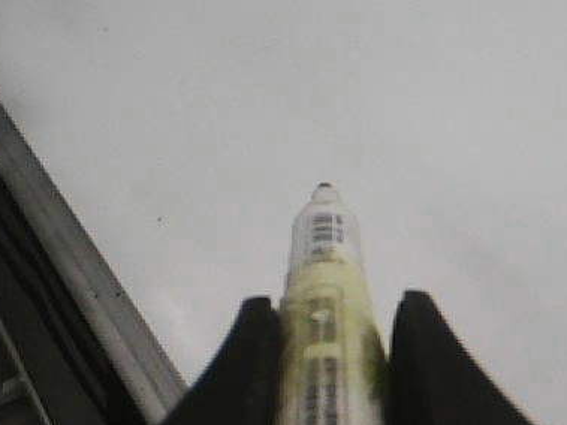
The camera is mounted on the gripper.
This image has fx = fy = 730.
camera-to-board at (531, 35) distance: 30.8 cm.
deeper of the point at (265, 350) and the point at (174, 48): The point at (174, 48).
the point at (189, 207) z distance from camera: 34.7 cm.
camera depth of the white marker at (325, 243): 12.2 cm.
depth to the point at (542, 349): 26.1 cm.
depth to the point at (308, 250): 12.2 cm.
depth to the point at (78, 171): 38.4 cm.
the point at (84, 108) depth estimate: 40.3 cm.
